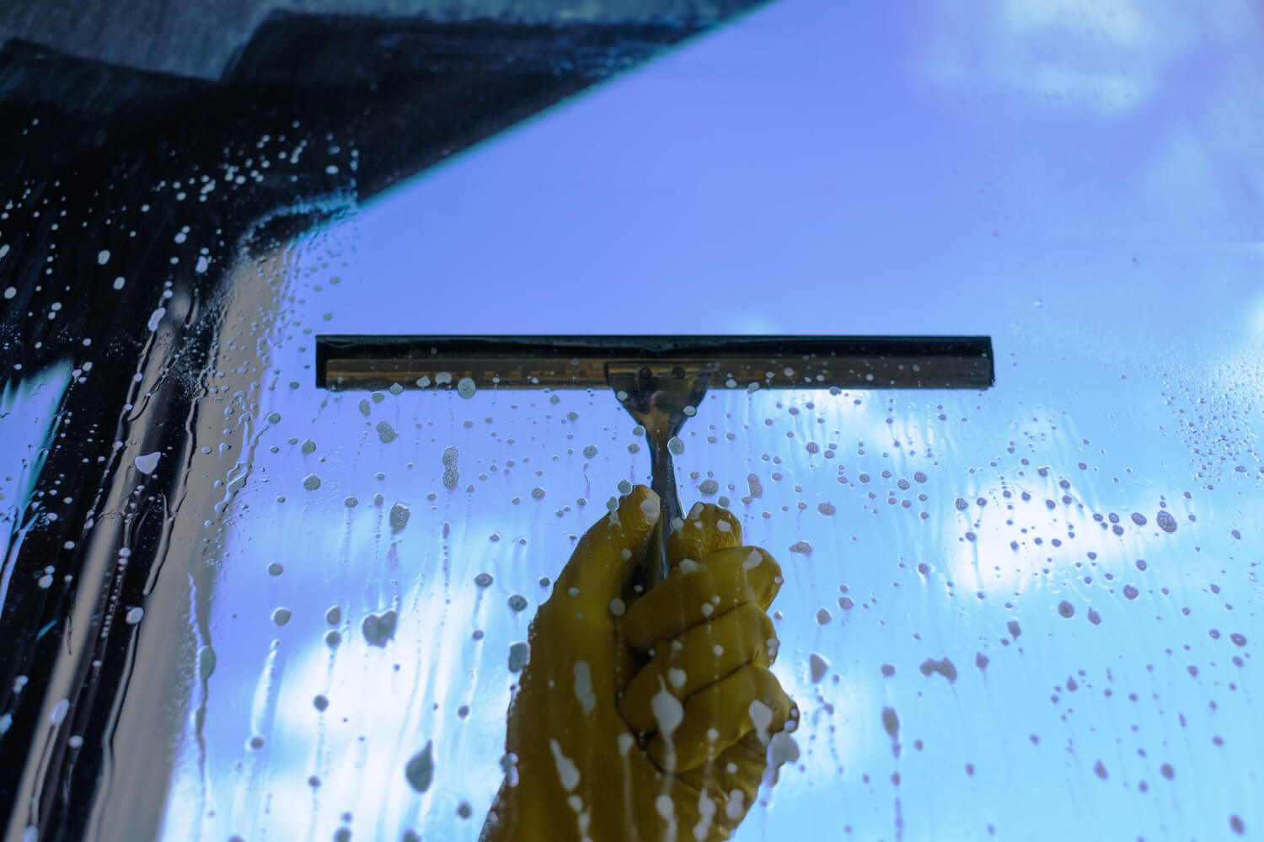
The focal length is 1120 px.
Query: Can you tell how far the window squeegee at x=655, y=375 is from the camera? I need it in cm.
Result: I'd say 48 cm.
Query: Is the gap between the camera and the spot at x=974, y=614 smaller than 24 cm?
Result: no
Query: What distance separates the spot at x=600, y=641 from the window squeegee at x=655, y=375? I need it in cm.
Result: About 13 cm, straight-line.
